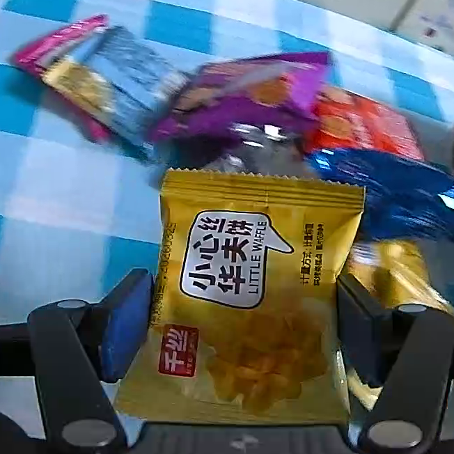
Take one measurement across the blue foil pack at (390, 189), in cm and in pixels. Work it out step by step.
True size ≈ 4.6 cm
Opposite edges: (388, 239), (393, 155)
Size in pixels = √((393 − 388)² + (239 − 155)²) = 84 px
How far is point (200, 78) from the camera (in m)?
0.311
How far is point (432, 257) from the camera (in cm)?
32.8
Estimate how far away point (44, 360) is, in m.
0.077
